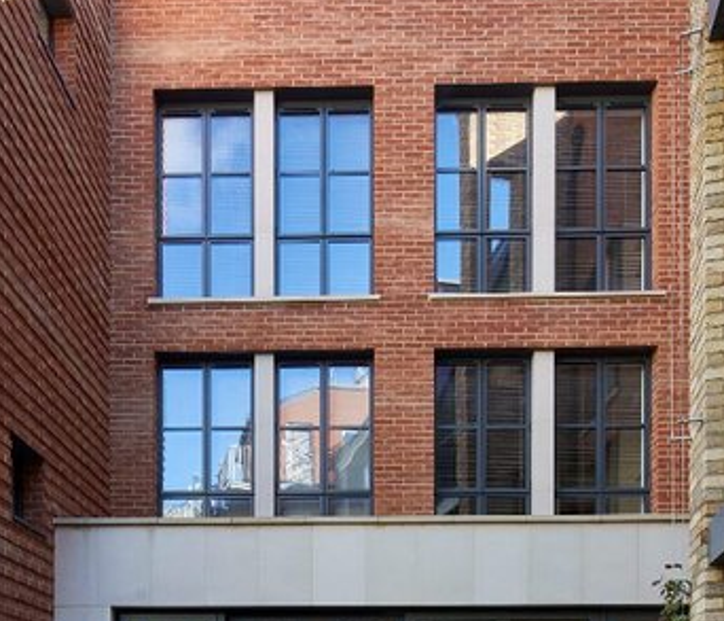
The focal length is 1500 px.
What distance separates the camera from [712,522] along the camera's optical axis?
7.96 meters

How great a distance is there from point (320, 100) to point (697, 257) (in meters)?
6.87

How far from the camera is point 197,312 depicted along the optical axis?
1423 cm

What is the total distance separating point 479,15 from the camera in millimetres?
14523

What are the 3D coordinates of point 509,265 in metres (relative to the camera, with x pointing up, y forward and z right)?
(0.43, 14.51, 1.41)

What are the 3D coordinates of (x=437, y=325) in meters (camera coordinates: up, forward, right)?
(-0.14, 14.21, 0.71)

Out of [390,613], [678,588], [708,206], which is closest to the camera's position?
[708,206]

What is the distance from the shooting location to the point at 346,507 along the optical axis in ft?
46.4

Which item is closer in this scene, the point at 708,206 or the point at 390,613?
the point at 708,206

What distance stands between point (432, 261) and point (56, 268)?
12.3 feet

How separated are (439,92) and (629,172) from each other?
78.6 inches

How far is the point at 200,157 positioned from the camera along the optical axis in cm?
1470

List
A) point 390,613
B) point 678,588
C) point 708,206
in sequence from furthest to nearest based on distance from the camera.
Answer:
point 390,613
point 678,588
point 708,206

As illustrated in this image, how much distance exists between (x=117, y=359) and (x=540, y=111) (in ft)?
15.4

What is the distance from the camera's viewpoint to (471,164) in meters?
14.6

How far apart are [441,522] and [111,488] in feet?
10.9

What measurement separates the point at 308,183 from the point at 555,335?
2.80 metres

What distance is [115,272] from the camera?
47.0 feet

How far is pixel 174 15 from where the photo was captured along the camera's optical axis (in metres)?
14.6

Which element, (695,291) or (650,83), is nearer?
(695,291)

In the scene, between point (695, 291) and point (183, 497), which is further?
point (183, 497)

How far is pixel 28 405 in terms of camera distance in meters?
11.4

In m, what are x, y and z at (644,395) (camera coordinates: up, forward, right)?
(-0.81, 14.29, 2.68)
